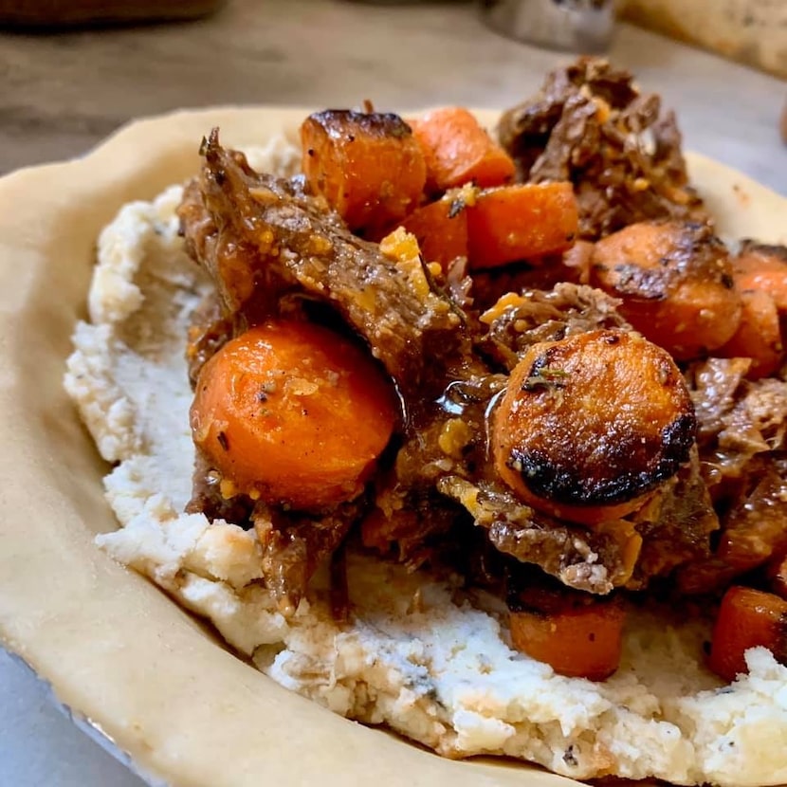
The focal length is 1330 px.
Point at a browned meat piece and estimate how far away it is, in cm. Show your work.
Position in the image: (310, 263)
Endpoints: (189, 187), (450, 352)
Size in the image = sqrt((450 - 189)^2 + (352 - 187)^2) = 309 px
Actual size: about 4.8 cm
Depth = focal length * actual size / size in the image = 1330 * 4.8 / 309 = 20.7 cm
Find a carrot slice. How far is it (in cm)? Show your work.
Position in the image: (293, 415)
Endpoints: (194, 398), (390, 432)
Size in the image = sqrt((390 - 194)^2 + (432 - 398)^2) = 199 px
Actual size: about 3.0 cm
Depth = focal length * actual size / size in the image = 1330 * 3.0 / 199 = 20.1 cm
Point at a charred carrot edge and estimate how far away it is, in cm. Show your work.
Position in the image: (572, 636)
Endpoints: (511, 630), (621, 642)
Size in the image = sqrt((621 - 511)^2 + (642 - 630)^2) = 111 px
Actual size: about 1.7 cm
Depth = focal length * actual size / size in the image = 1330 * 1.7 / 111 = 20.4 cm
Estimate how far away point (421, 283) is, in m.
0.208
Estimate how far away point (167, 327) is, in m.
0.260
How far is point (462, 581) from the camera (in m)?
0.219
